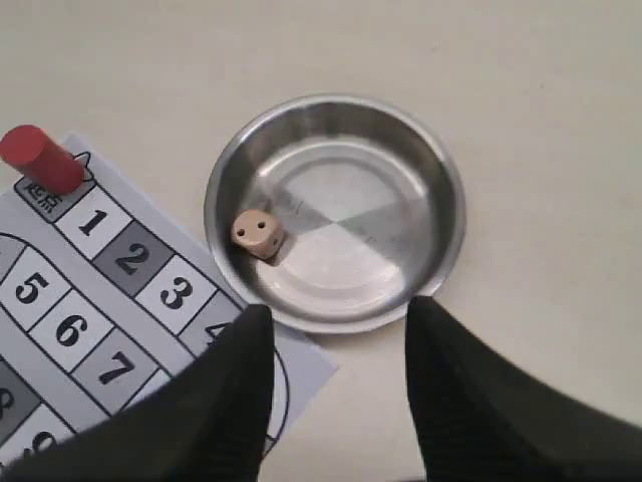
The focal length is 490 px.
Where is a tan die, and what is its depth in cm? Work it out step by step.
Position in the image: (257, 232)
Endpoints: (237, 217), (280, 248)
Apparent span = sqrt((280 - 237)^2 + (248 - 217)^2) = 53 px
Actual span ≈ 4.0 cm
Distance from the camera = focal length * actual span / apparent span = 490 * 4.0 / 53 = 37.0 cm
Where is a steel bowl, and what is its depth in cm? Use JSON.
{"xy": [440, 251], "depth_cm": 34.5}
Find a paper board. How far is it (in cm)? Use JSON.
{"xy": [90, 301], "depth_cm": 36.5}
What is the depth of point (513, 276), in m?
0.36
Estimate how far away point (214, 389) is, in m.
0.08
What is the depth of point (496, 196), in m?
0.39
